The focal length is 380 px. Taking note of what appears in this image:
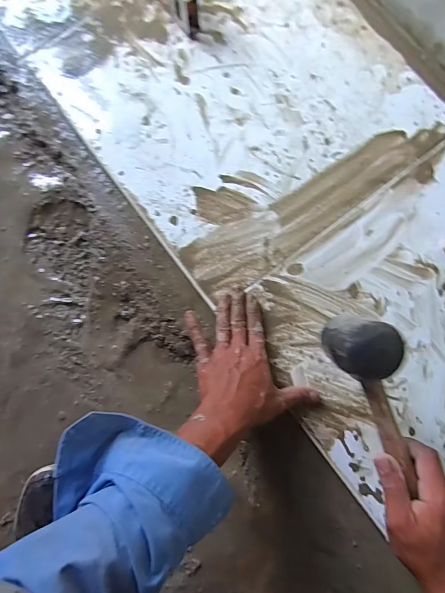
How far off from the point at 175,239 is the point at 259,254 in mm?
122

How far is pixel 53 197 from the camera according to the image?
58.3 cm

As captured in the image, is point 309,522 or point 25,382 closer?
point 309,522

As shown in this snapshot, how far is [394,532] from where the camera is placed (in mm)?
362

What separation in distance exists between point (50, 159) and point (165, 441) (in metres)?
0.47

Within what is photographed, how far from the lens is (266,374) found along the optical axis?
1.504 ft

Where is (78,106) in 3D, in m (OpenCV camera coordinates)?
(-0.216, -0.284, 0.576)

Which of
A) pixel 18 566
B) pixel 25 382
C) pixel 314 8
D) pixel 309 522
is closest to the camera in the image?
pixel 18 566

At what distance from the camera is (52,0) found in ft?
1.99

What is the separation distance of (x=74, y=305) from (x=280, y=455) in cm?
37.0

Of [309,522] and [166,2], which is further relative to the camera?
[166,2]

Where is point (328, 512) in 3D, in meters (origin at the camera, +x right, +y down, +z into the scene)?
(0.140, 0.286, 0.485)

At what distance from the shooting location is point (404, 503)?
36.8 centimetres

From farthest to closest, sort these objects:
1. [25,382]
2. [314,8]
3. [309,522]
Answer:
[314,8], [25,382], [309,522]

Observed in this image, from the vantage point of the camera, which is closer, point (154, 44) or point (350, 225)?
point (350, 225)

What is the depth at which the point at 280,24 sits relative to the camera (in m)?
0.60

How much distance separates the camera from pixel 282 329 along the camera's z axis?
0.52 metres

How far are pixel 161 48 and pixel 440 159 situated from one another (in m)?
0.46

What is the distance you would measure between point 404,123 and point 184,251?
0.38 m

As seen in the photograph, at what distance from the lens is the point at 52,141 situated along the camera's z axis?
0.59 meters

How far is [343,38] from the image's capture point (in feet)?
1.96

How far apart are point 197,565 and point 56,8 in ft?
2.80

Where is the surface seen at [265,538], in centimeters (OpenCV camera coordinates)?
(5.9, 33.3, 50.1)
